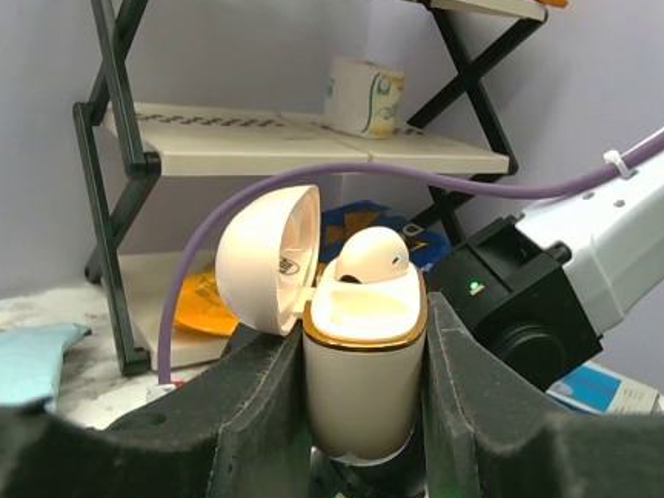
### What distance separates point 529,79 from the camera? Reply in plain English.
The camera is 32.8 in from point 529,79.

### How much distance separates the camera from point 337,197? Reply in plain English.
That's 42.0 in.

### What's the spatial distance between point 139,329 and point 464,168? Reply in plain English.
They're about 17.0 in apart.

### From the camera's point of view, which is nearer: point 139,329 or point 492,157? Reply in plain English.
Point 139,329, it seems.

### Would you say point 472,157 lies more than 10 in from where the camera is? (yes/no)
yes

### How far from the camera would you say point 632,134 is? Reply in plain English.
It's roughly 29.4 in from the lens.

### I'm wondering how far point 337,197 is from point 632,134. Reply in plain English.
They're about 19.8 in apart.

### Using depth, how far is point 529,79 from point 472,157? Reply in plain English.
About 6.8 in, straight-line.

